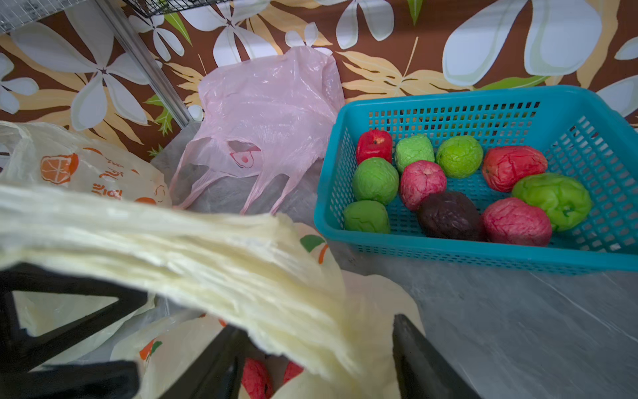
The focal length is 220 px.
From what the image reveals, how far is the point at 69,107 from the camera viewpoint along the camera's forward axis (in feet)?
1.652

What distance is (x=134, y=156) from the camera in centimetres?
44.1

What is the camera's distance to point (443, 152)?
0.365 meters

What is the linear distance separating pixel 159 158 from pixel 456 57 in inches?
28.49

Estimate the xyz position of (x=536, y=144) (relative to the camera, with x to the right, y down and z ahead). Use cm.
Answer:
(35.3, -8.2, 36.0)

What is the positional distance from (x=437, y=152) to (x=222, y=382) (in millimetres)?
442

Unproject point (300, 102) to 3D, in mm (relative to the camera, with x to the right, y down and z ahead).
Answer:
(-30, -164, 409)

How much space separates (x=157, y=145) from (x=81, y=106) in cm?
18.4

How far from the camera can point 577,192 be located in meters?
0.257

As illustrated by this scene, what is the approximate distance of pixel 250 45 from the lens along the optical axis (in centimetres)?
48.7

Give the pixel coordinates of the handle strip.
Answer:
(207, 255)

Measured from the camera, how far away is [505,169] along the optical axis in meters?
0.318

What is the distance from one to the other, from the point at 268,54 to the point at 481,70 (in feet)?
1.340

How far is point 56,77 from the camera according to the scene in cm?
47.9

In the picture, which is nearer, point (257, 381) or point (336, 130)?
point (257, 381)

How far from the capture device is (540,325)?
25.5cm

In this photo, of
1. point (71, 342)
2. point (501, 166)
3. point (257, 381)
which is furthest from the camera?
point (501, 166)

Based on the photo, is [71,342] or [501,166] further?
[501,166]
